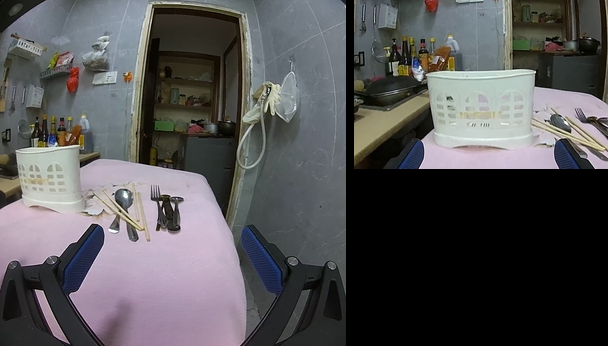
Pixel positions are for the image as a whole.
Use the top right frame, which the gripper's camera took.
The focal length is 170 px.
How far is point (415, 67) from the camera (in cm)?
90.0
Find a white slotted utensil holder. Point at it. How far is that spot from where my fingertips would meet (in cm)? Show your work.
Where the fingertips would meet: at (487, 137), depth ≈ 13.1 cm
White slotted utensil holder: at (482, 109), depth ≈ 26.5 cm
Forward = object depth − fingertip depth = 26.5 − 13.1 = 13.4 cm
Right of the fingertips ≈ -0.7 cm
Down from the fingertips ≈ -1.0 cm
Distance = √(forward² + right² + down²) = √(13.4² + (-0.7)² + (-1.0)²) = 13.5 cm
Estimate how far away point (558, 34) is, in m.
2.112
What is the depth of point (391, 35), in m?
0.976
